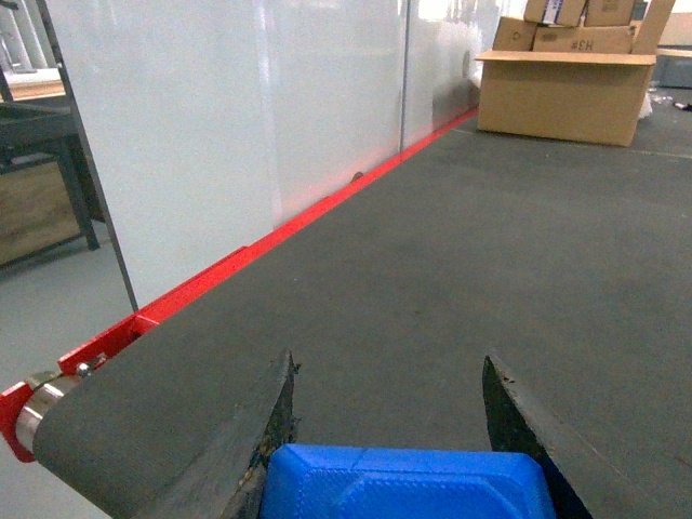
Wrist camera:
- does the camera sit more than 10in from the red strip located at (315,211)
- Yes
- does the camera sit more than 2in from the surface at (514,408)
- Yes
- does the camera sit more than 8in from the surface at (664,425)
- Yes
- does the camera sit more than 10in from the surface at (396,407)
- Yes
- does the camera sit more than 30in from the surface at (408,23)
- Yes
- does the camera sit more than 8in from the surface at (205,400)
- Yes
